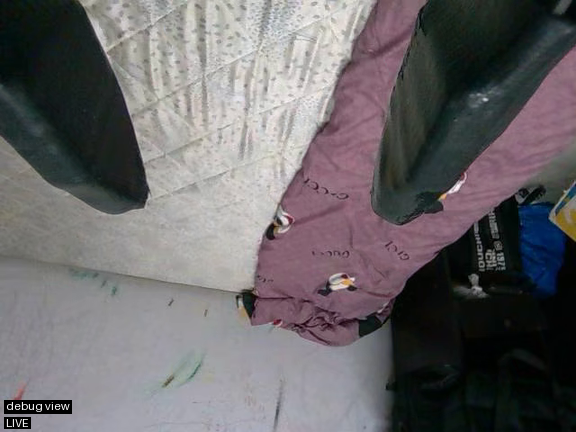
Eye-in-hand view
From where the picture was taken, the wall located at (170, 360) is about 114.9 cm away.
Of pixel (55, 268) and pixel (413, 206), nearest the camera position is pixel (413, 206).
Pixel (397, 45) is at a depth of 44.4 cm.
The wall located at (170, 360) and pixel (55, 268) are 48.6 cm apart.
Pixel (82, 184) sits 7.8 cm from the camera.
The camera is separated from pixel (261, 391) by 116.6 cm.
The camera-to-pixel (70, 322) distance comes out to 113.4 cm.
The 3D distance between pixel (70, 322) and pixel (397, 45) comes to 118.7 cm.
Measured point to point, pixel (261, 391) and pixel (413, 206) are 121.6 cm apart.
